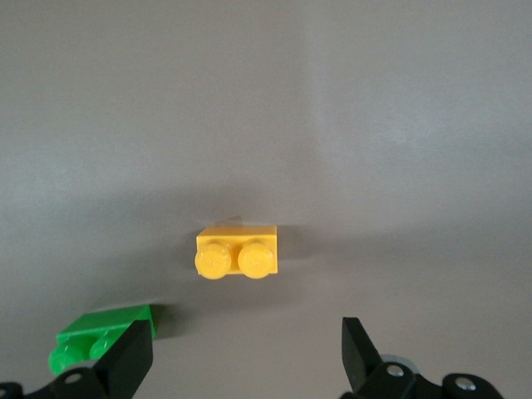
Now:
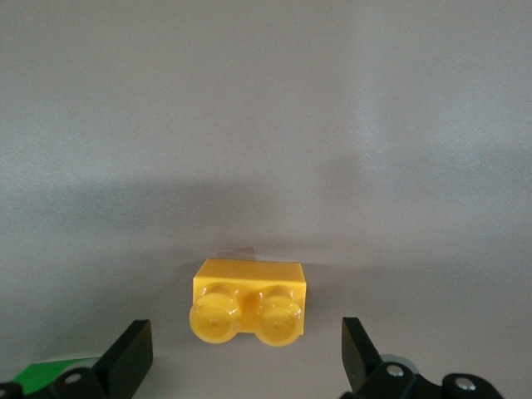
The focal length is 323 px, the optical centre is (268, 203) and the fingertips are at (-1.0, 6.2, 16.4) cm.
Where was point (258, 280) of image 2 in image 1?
[242, 235]
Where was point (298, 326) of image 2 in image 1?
[272, 265]
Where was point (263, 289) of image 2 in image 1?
[245, 241]
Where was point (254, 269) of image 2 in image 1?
[241, 230]
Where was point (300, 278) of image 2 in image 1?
[273, 233]
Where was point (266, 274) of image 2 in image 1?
[249, 232]
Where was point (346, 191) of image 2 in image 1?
[306, 169]
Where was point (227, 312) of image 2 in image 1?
[221, 258]
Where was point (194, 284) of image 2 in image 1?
[197, 241]
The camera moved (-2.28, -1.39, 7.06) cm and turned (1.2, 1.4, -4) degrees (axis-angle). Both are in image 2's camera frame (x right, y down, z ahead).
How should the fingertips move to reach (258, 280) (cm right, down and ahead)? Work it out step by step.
Same point in image 1: (242, 235)
Lens distortion: small
With the camera's turn undone = (242, 235) rotated by (-1.2, -1.4, 4) degrees = (232, 240)
Disparity in y = 240 - 280 = -40 px
Pixels from centre = 240 - 203 = 37 px
Depth = (focal length × move down - pixels from centre × move ahead) / disparity = (323 × (-1.39) - 37 × 7.06) / (-40) = (-448.97 - 261.22) / (-40) = -710.19 / (-40) = 17.8 cm
Right of the camera = (x - centre x) × depth / focal length = (258 - 268) × 17.8 / 323 = -0.6 cm
Down from the camera = (y - centre y) × depth / focal length = (280 - 203) × 17.8 / 323 = 4.2 cm
From the fingertips = (right, down, depth) - fingertips = (-0.6, 4.2, 17.8) - (-1.0, 6.2, 16.4) = (0.4, -2.0, 1.4) cm
Would the fingertips close on that exact spot? no
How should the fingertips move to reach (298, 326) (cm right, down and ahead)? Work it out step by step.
Same point in image 1: (272, 265)
Lens distortion: small
With the camera's turn undone = (272, 265) rotated by (-1.2, -1.4, 4) degrees = (260, 272)
Disparity in y = 272 - 326 = -54 px
Pixels from centre = 272 - 203 = 69 px
Depth = (focal length × move down - pixels from centre × move ahead) / disparity = (323 × (-1.39) - 69 × 7.06) / (-54) = (-448.97 - 487.14) / (-54) = -936.11 / (-54) = 17.3 cm
Right of the camera = (x - centre x) × depth / focal length = (298 - 268) × 17.3 / 323 = 1.6 cm
Down from the camera = (y - centre y) × depth / focal length = (326 - 203) × 17.3 / 323 = 6.6 cm
From the fingertips = (right, down, depth) - fingertips = (1.6, 6.6, 17.3) - (-1.0, 6.2, 16.4) = (2.6, 0.4, 0.9) cm
Would the fingertips close on that exact spot? maybe
